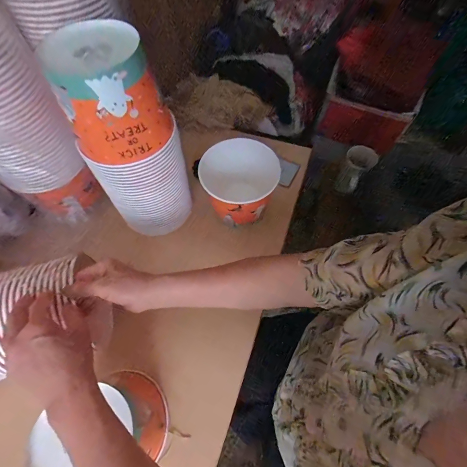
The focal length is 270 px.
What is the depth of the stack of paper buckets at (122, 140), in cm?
49.3
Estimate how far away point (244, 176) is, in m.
0.528
